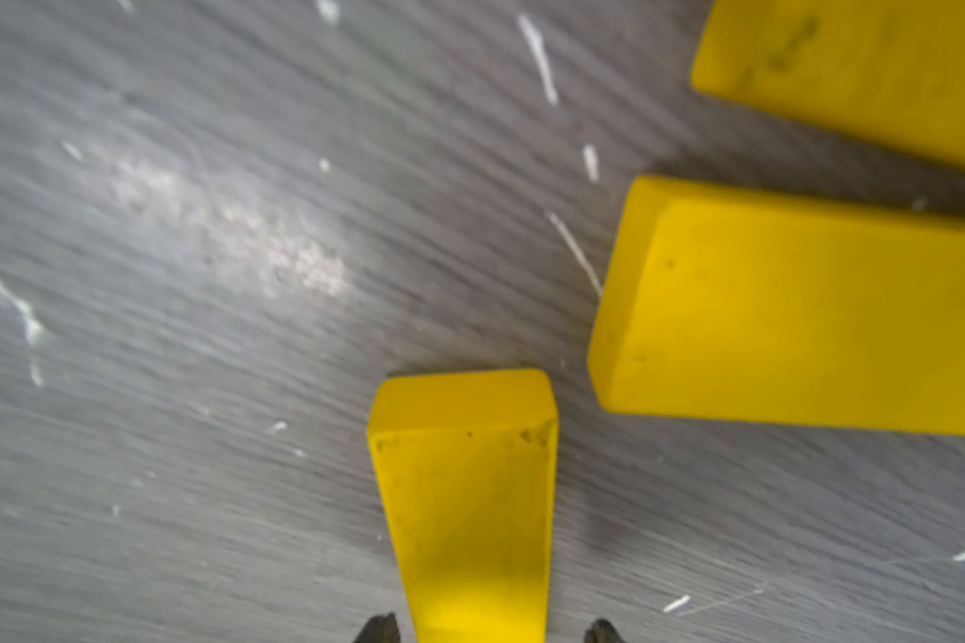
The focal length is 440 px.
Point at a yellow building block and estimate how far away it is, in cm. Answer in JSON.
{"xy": [463, 432], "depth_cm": 6.4}
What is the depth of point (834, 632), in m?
0.132
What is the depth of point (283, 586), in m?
0.107
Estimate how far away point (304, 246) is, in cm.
6.3
